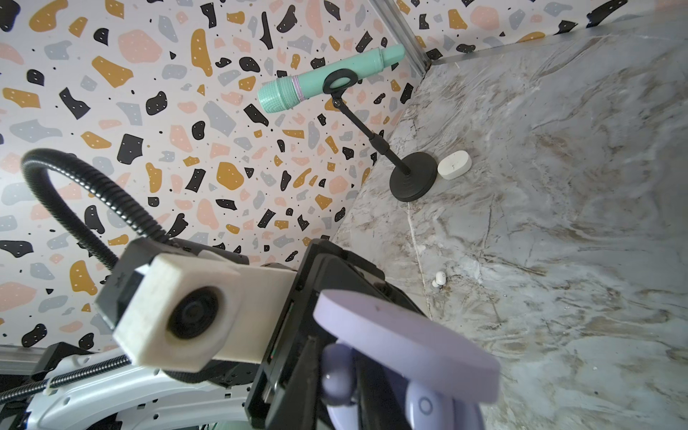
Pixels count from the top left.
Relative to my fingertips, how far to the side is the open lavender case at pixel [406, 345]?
right 1.7 cm
